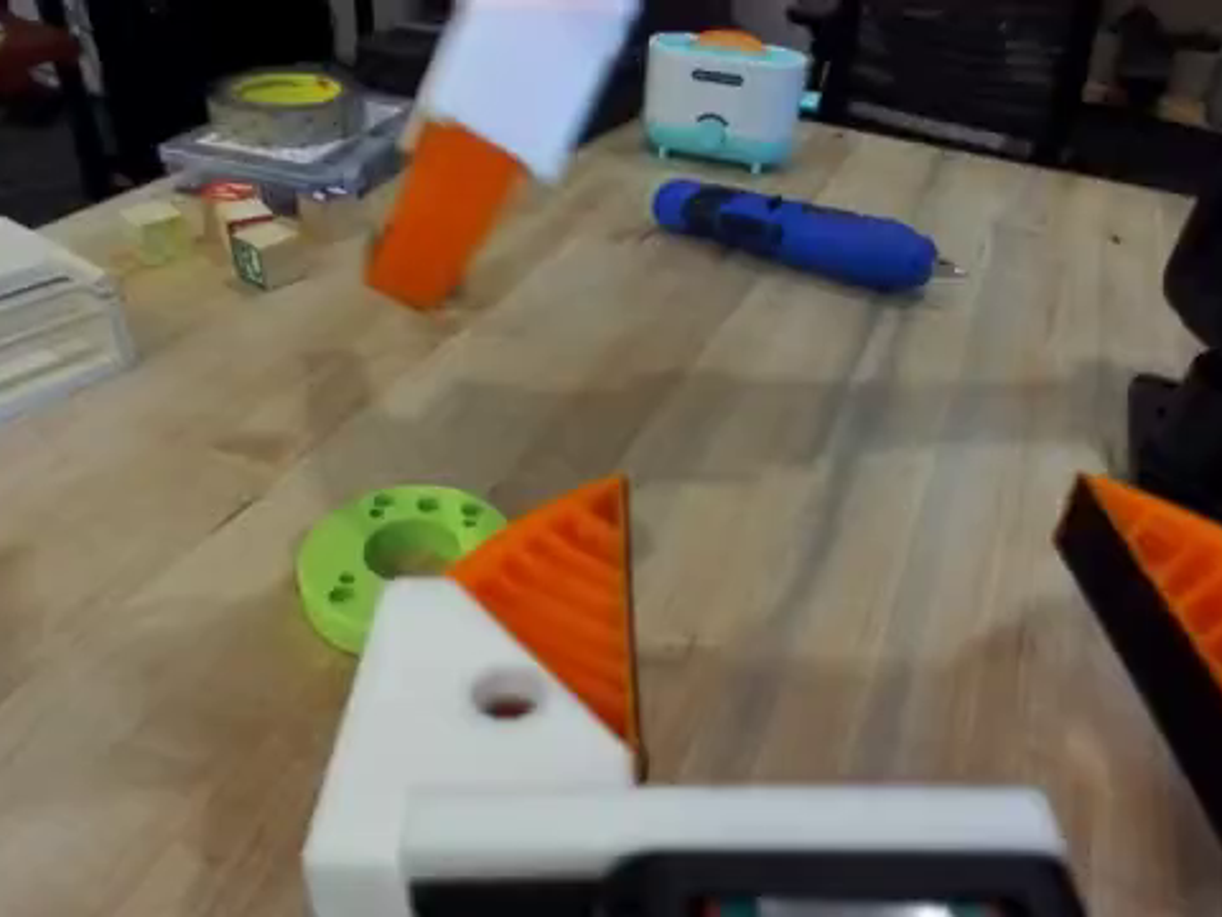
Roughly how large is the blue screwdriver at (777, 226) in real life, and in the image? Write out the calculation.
Real size: about 22.7 cm
Edges: (655, 194), (955, 274)
Size in the image = sqrt((955 - 655)^2 + (274 - 194)^2) = 310 px
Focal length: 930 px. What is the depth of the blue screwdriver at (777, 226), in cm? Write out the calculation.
Depth = focal length * real size / size in the image = 930 * 22.7 / 310 = 68.1 cm
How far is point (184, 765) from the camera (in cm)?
31.4
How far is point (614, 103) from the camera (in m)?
0.864
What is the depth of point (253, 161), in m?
0.659
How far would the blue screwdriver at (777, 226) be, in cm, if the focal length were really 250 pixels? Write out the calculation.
Depth = focal length * real size / size in the image = 250 * 22.7 / 310 = 18.3 cm
